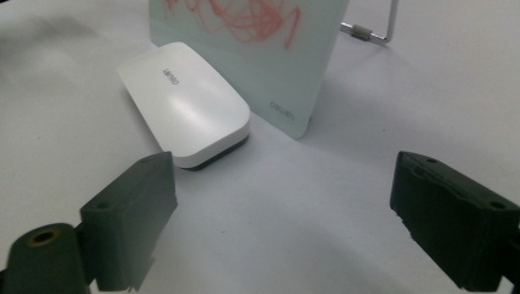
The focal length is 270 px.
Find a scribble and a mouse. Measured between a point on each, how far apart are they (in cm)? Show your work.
Scribble: at (253, 18), depth ≈ 17.5 cm
Mouse: at (194, 108), depth ≈ 17.1 cm
Offset in the image plane ≈ 7.0 cm
Depth offset = 17.5 - 17.1 = 0.4 cm
Distance = √(offset in the image plane² + depth offset²) = √(7.0² + 0.4²) = 7.0 cm
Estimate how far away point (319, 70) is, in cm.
15.2
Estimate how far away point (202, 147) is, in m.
0.157
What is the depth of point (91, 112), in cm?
22.2
